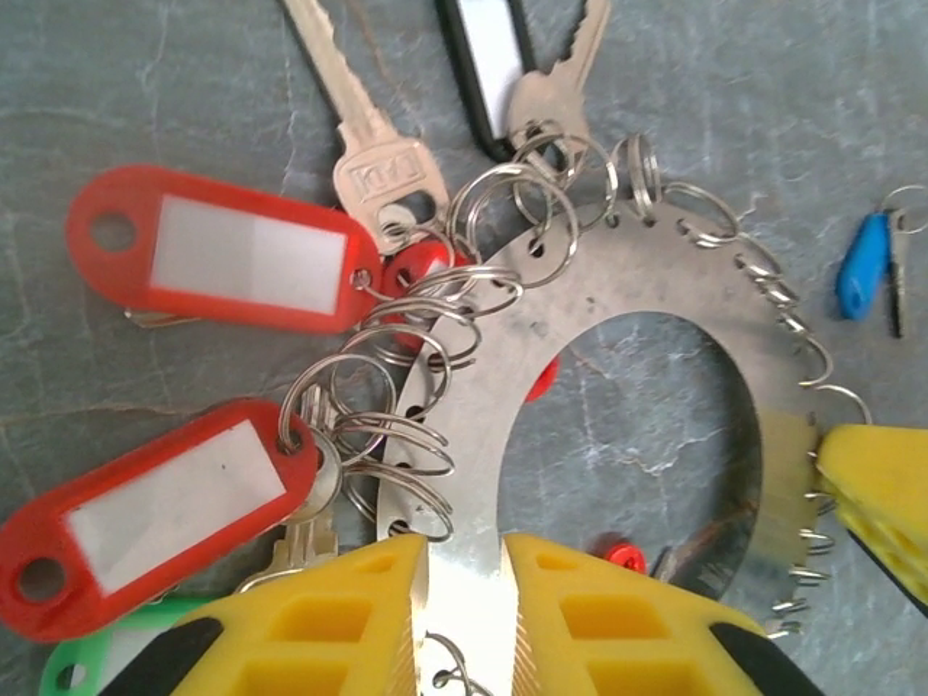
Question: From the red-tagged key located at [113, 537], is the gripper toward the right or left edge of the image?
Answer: Right

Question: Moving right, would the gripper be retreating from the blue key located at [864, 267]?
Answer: No

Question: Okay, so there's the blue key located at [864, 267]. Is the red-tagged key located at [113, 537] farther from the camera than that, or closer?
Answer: Closer

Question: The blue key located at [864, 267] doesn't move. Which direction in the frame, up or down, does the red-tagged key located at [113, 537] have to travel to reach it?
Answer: Up

